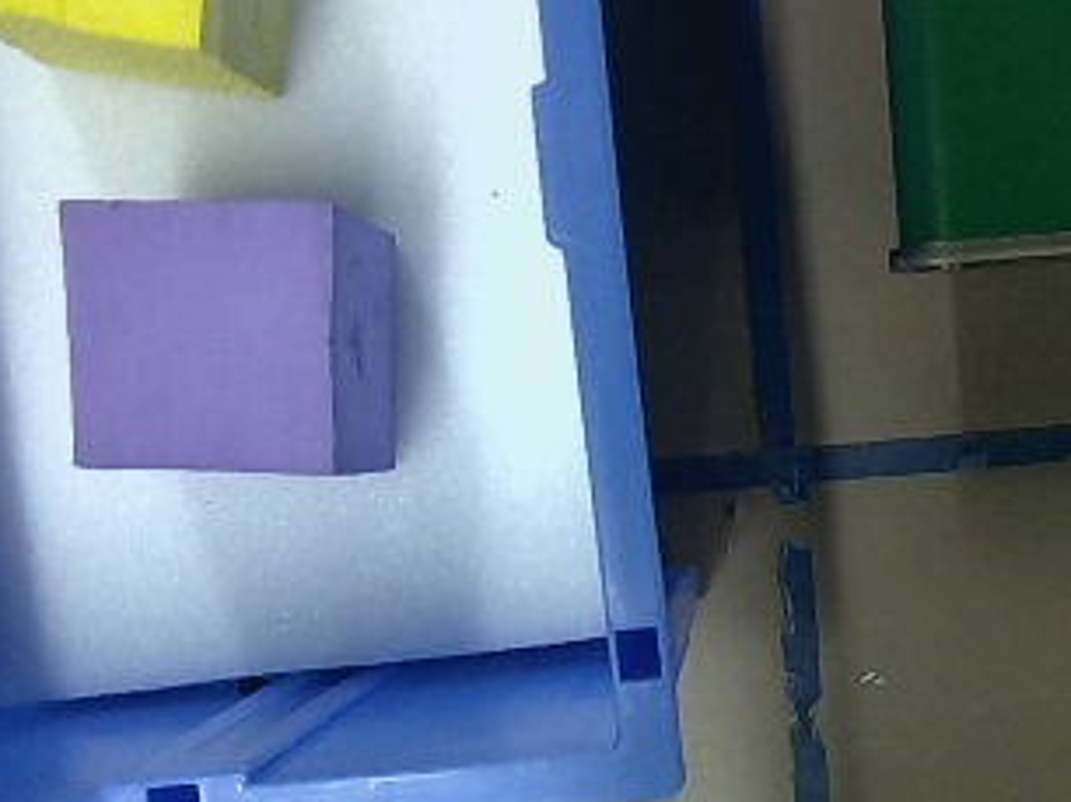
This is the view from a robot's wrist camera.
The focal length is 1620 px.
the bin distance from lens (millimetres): 322
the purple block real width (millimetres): 79
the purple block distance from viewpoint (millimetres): 356
